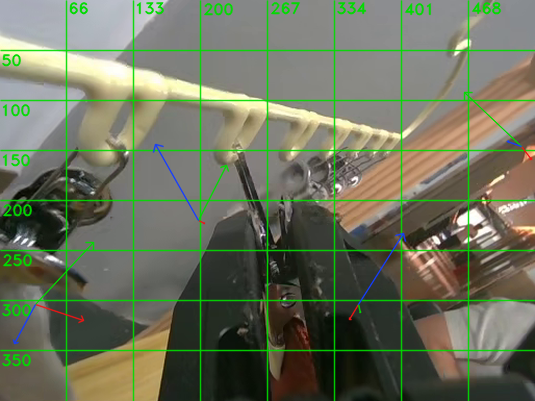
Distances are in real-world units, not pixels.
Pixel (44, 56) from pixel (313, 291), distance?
6.6 cm
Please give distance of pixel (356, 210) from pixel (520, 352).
34.2 cm
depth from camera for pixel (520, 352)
16.8 cm
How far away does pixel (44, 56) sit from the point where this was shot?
7.5 cm
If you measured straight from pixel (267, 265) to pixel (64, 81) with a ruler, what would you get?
5.8 cm
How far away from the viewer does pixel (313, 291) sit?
6.9 cm
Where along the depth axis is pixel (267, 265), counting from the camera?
9.8 cm
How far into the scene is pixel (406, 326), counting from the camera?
6.6 cm
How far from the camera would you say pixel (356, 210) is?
50.6 cm
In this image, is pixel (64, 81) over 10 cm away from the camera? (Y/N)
N
